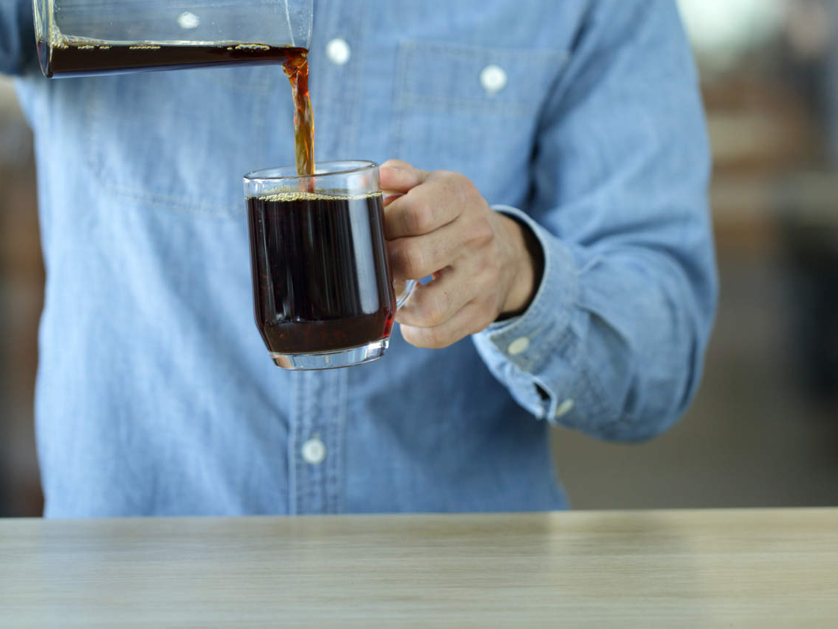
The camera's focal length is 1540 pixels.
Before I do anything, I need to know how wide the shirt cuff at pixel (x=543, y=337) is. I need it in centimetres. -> 6.3
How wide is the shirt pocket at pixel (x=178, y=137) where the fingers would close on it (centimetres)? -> 11.7
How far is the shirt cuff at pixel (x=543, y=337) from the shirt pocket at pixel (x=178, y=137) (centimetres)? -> 27.4
